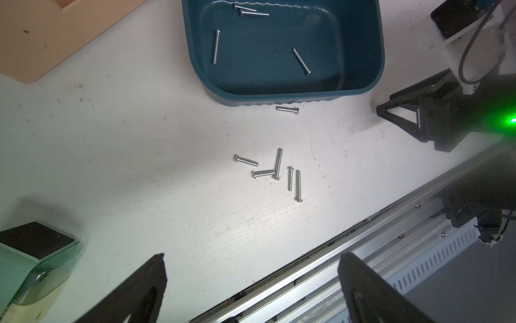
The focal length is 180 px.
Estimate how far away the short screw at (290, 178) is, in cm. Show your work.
Real size ≈ 3.4 cm
Edges: (290, 167), (290, 191)
Size in the image = 191 - 167 = 24 px
Distance from the camera = focal length × real size / size in the image = 180 × 3.4 / 24 = 25.5 cm
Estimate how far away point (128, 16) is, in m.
0.23
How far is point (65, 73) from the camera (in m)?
0.21
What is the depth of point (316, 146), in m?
0.28
